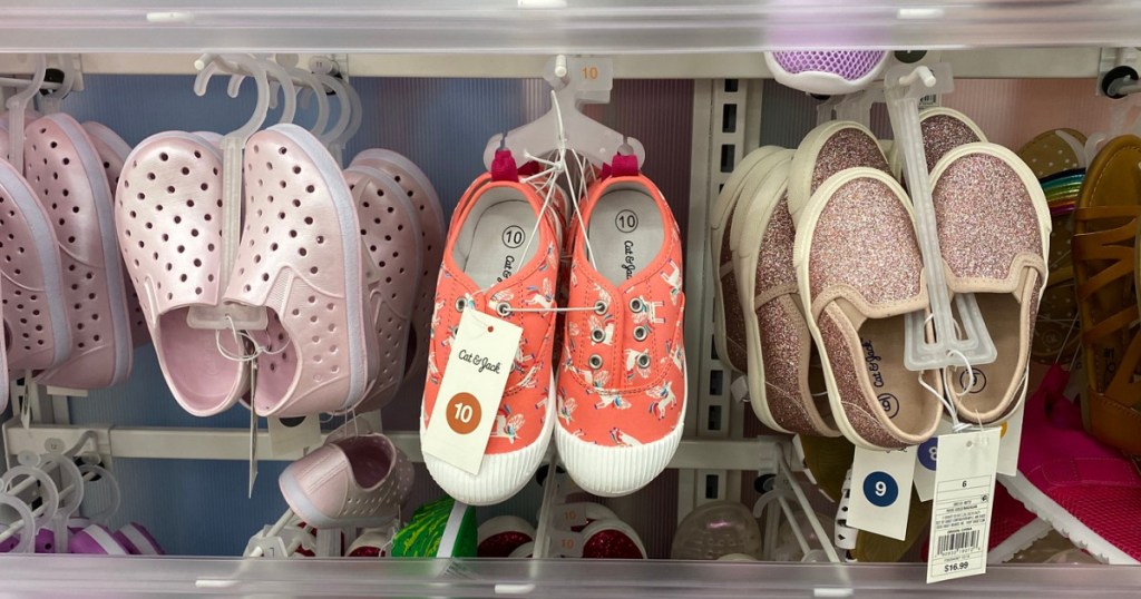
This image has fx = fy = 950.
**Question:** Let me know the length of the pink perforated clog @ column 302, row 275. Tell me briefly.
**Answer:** Maybe 6.2 inches.

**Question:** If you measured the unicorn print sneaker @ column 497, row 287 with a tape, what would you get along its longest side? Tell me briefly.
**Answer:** around 7.0 inches

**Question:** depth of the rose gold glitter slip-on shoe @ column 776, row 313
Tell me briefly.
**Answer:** 21.6 inches.

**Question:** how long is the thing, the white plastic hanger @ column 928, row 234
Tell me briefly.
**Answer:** Probably 6.3 inches.

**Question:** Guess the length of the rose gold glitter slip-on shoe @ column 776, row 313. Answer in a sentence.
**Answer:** It's 6.4 inches long.

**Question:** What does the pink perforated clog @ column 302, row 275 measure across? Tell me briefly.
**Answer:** The pink perforated clog @ column 302, row 275: about 2.9 inches.

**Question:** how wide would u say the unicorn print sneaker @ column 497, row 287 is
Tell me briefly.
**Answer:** Close to 2.6 inches.

